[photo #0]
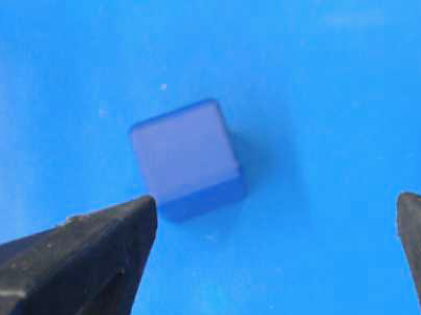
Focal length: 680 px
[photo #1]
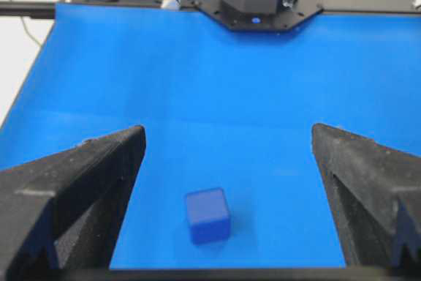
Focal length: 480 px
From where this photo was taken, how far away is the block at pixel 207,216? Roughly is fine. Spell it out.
forty-six centimetres

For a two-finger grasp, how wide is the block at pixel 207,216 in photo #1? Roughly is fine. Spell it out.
four centimetres

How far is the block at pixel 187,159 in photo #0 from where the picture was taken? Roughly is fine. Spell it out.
twenty-eight centimetres

